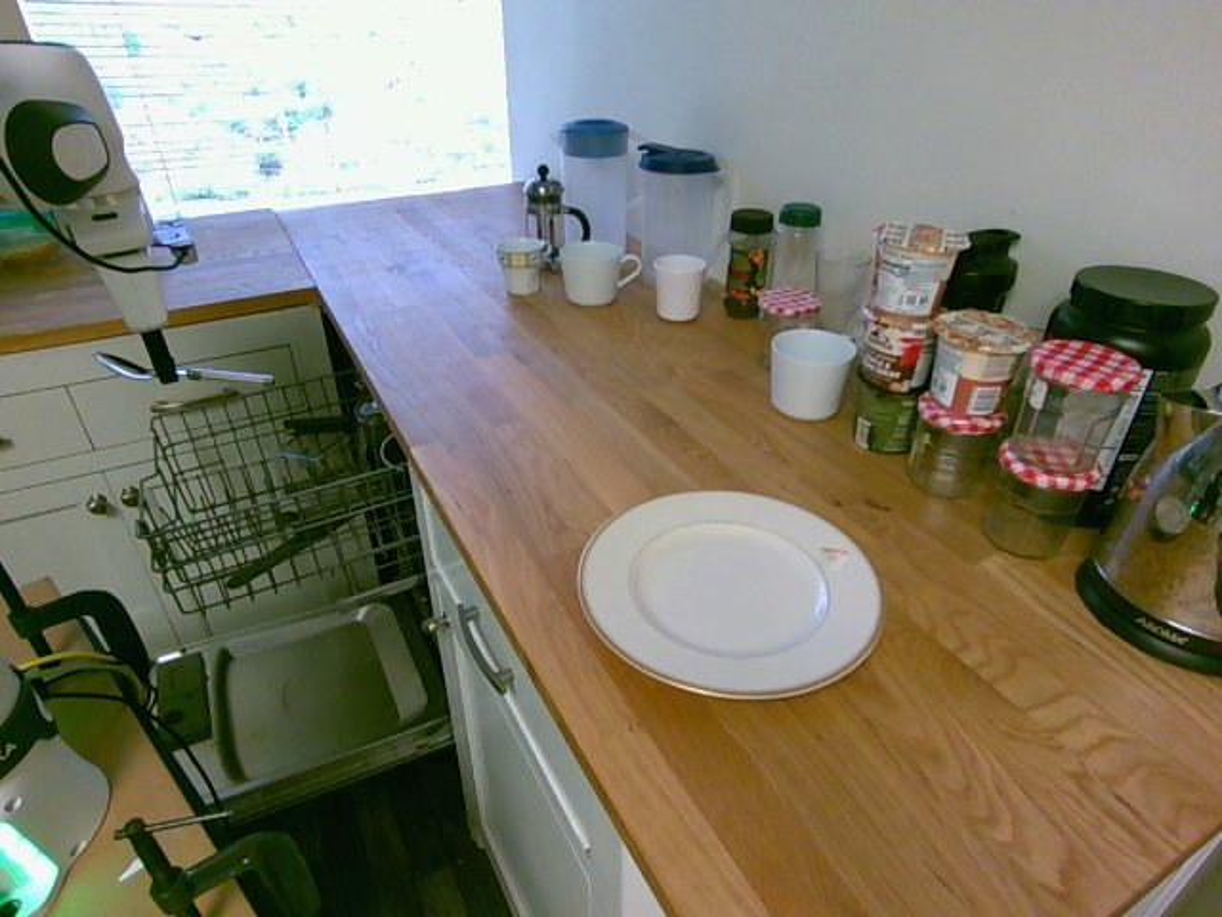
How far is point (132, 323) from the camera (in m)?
0.74
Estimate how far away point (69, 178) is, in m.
0.65
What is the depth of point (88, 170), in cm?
66.6
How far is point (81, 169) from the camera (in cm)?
65.7
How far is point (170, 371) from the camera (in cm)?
87.0
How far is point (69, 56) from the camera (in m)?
0.67
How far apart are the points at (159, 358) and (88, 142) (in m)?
0.26
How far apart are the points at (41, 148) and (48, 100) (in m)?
0.06
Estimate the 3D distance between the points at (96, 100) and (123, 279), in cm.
16.8
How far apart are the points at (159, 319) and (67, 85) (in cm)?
22.0
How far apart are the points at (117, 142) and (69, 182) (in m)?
0.11
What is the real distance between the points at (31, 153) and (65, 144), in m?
0.03
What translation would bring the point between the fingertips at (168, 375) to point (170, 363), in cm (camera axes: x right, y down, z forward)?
1.1, -1.2, -1.5
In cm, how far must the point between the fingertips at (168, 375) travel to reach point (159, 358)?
3.2
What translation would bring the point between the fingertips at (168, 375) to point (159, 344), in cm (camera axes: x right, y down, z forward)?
1.1, -3.1, -3.6
